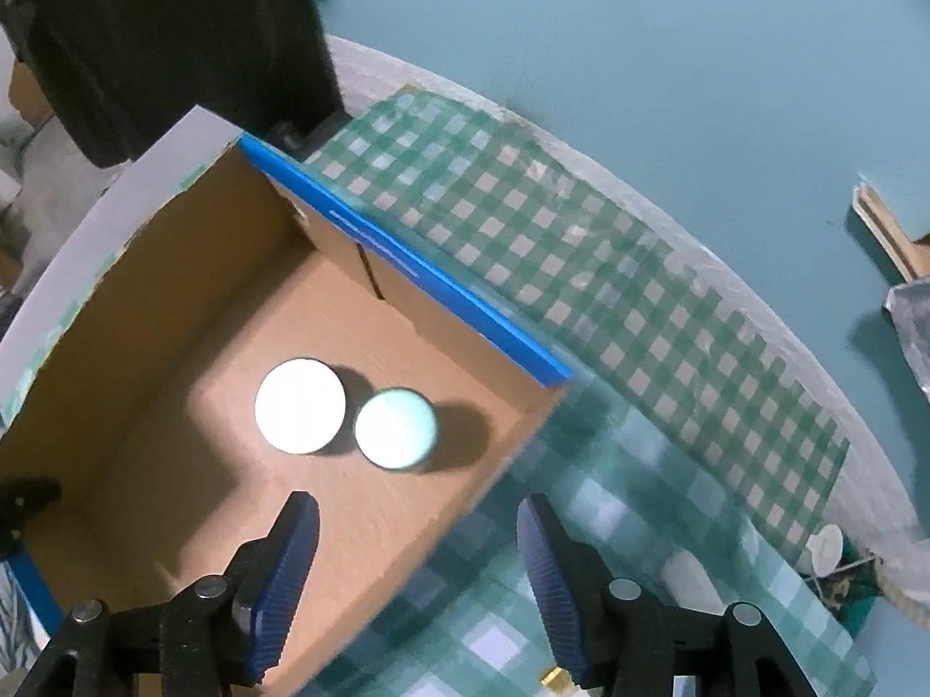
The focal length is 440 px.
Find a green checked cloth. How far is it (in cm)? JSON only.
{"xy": [614, 303], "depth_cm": 62.7}
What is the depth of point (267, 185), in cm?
26.1
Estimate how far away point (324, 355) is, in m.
0.300
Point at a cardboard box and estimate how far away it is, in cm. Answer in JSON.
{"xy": [164, 388], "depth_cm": 30.4}
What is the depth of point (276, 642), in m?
0.075
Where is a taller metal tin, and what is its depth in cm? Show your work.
Pixel: (396, 428)
Edges: (374, 464), (420, 394)
Size in the image = sqrt((420 - 374)^2 + (464 - 394)^2) = 84 px
Physical size ≈ 4.3 cm
Distance from the camera = focal length * physical size / size in the image = 440 * 4.3 / 84 = 22.5 cm
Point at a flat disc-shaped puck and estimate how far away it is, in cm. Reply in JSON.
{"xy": [300, 405], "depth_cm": 26.4}
